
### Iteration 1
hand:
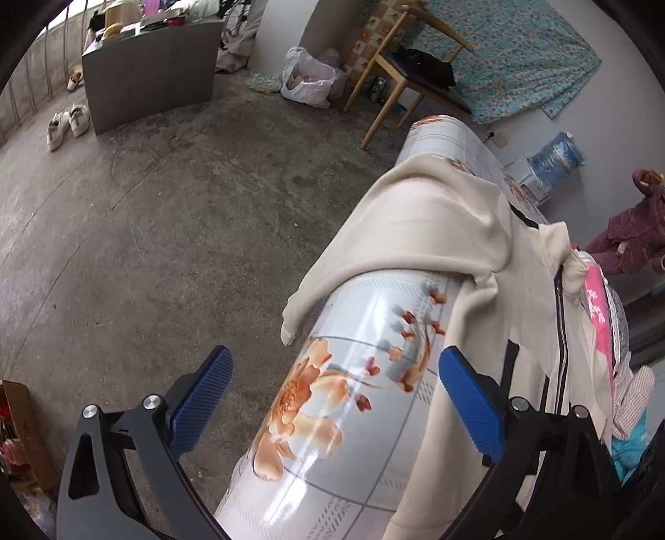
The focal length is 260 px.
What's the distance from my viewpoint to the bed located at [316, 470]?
Around 115mm.
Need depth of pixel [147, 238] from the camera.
Around 554mm.
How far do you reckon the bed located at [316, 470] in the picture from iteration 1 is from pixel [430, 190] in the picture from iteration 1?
Around 272mm.
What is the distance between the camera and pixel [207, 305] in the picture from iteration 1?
Around 563mm.

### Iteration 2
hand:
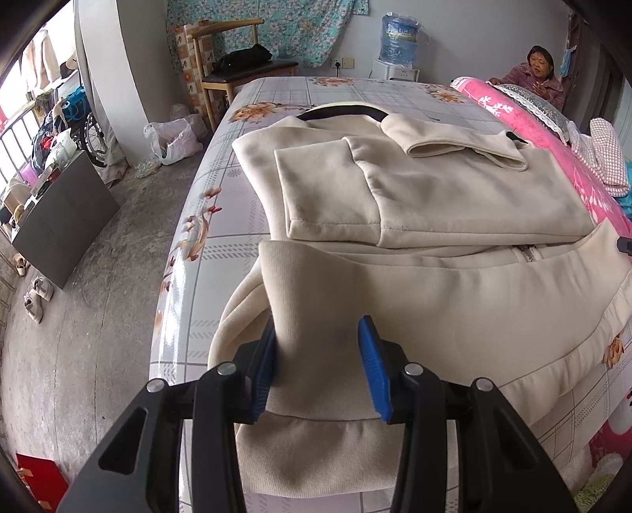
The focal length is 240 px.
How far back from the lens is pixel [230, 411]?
Around 60mm.
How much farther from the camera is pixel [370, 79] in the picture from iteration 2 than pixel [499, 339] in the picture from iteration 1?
277mm.
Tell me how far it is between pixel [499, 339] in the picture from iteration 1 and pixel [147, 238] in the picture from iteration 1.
Around 766mm.
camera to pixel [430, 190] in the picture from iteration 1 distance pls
Around 252mm.
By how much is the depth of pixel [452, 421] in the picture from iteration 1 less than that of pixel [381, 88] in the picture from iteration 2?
286mm.
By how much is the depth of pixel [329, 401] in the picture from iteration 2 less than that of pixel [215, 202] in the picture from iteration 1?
563mm.
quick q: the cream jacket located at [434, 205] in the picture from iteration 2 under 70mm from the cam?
No.
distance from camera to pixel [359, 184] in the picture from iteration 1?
Around 932mm.
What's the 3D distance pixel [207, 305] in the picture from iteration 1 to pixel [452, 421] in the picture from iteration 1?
Around 575mm.
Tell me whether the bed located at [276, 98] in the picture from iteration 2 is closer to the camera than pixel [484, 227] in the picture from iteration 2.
No.
